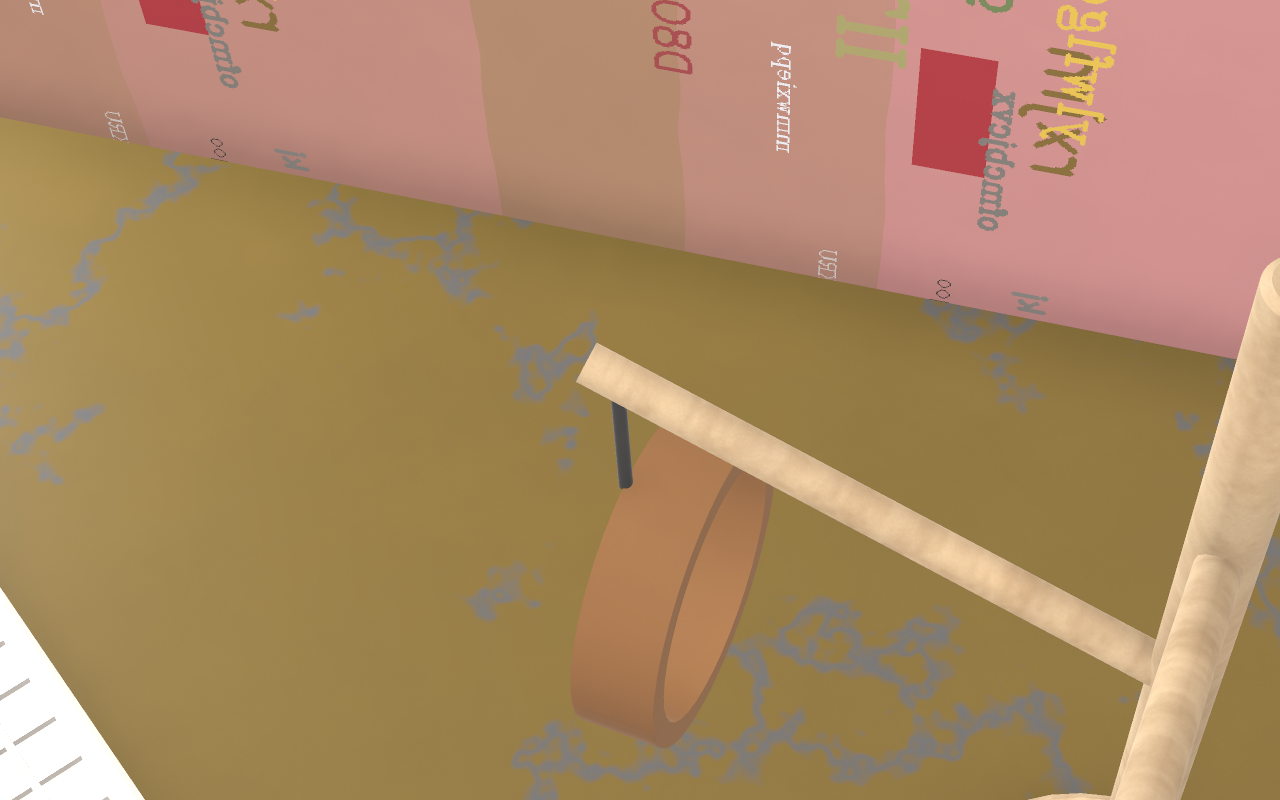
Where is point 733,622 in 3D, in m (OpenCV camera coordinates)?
(0.027, 0.065, 0.654)

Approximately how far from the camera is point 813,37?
778 millimetres

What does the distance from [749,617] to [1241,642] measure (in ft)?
0.565

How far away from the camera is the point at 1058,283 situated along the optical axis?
84.6 centimetres

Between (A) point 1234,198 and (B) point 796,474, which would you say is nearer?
(B) point 796,474

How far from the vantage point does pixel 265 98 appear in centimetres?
89.3

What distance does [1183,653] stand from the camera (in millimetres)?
458

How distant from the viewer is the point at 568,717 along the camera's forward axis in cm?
77.4

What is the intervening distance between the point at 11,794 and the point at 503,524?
0.197 metres

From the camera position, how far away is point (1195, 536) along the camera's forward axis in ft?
1.626

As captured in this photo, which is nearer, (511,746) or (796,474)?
(796,474)

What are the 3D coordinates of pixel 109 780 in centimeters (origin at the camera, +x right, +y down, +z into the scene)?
(-17.9, 12.8, 75.2)

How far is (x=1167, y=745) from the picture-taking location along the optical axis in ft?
1.411

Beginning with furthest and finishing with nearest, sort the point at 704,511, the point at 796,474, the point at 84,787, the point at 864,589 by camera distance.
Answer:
1. the point at 864,589
2. the point at 84,787
3. the point at 704,511
4. the point at 796,474

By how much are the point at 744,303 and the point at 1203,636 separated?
429 millimetres

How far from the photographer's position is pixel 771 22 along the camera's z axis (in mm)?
778

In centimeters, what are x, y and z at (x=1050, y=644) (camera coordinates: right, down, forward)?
(14.4, 8.6, 78.3)

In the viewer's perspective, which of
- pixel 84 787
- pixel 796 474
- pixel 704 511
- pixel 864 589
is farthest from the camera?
pixel 864 589

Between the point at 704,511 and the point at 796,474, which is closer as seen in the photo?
the point at 796,474

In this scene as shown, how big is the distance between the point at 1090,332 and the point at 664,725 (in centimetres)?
32.6

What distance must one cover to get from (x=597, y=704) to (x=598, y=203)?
0.330m

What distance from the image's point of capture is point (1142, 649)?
548 mm

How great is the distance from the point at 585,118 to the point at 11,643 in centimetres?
28.5
